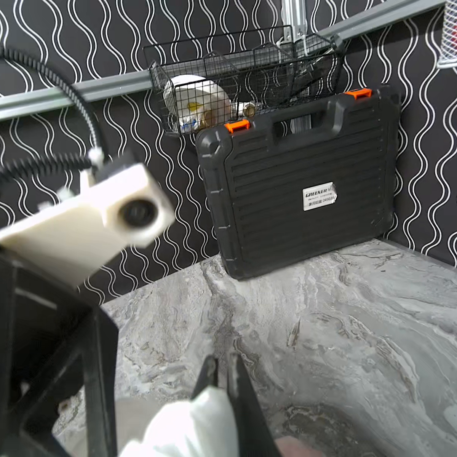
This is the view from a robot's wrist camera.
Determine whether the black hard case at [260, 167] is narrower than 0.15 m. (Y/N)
N
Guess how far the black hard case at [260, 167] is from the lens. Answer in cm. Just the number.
43.6
